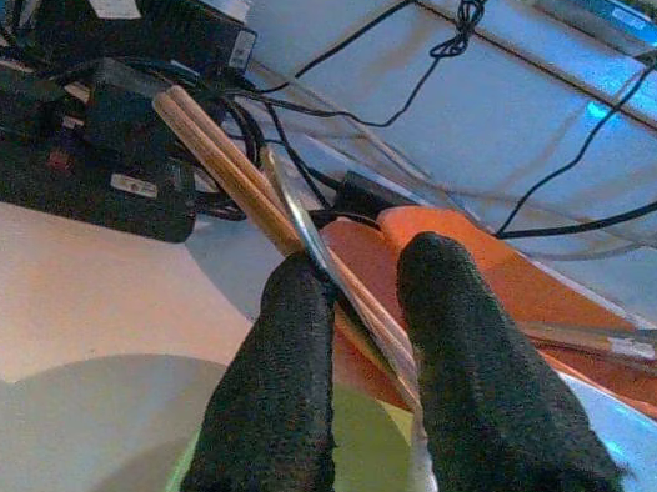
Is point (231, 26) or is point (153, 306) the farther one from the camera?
point (231, 26)

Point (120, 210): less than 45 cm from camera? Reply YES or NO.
YES

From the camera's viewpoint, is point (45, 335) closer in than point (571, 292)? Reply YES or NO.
YES

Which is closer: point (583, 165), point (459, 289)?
point (459, 289)

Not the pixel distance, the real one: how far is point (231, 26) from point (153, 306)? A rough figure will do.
30 cm

